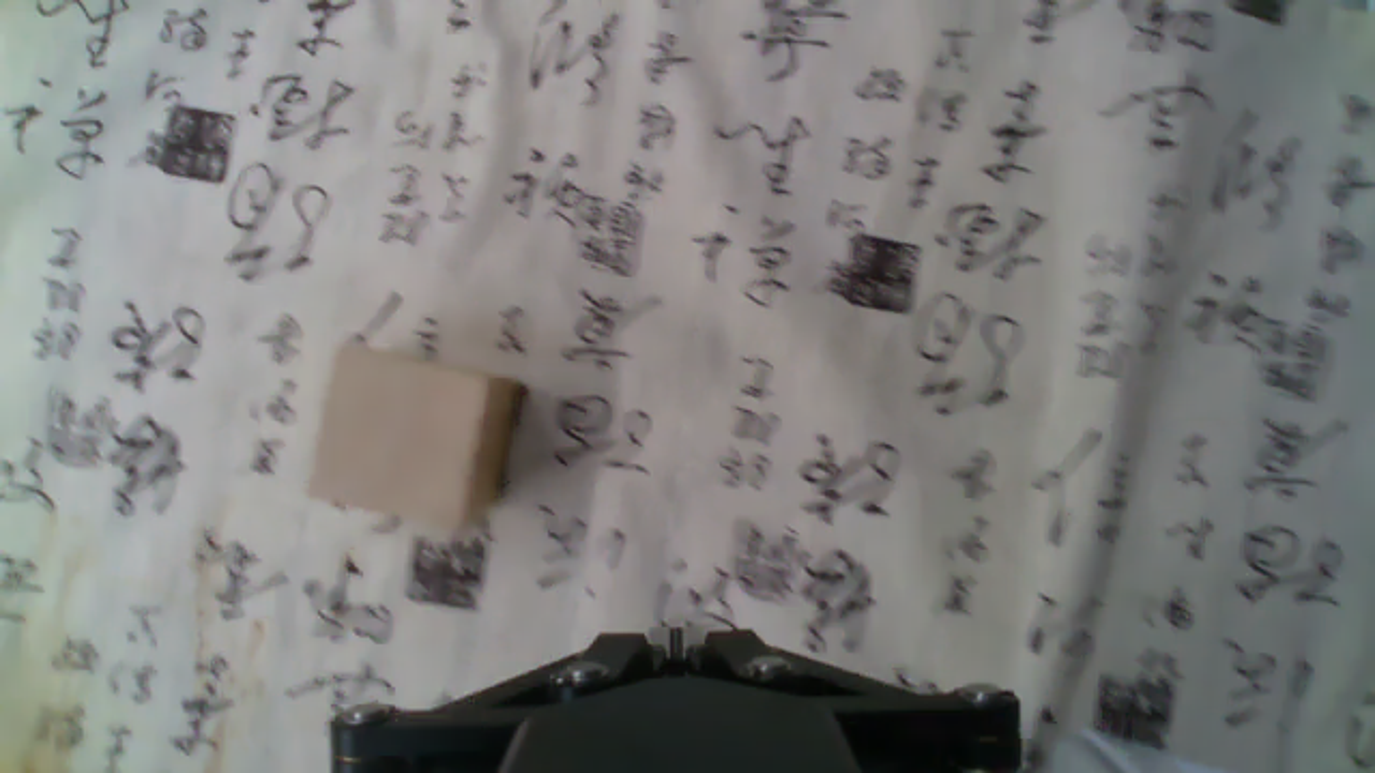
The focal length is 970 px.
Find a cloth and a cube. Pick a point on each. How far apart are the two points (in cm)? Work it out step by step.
Cloth: pixel (905, 265), depth ~ 41.9 cm
Cube: pixel (413, 447), depth ~ 36.5 cm
Gap in the image plane ~ 21.1 cm
Depth gap = 41.9 - 36.5 = 5.4 cm
Straight-line distance = sqrt(gap in the image plane**2 + depth gap**2) = sqrt(21.1**2 + 5.4**2) = 21.8 cm
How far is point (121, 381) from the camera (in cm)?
42.6
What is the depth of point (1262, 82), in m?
0.415
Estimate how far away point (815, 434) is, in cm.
41.9
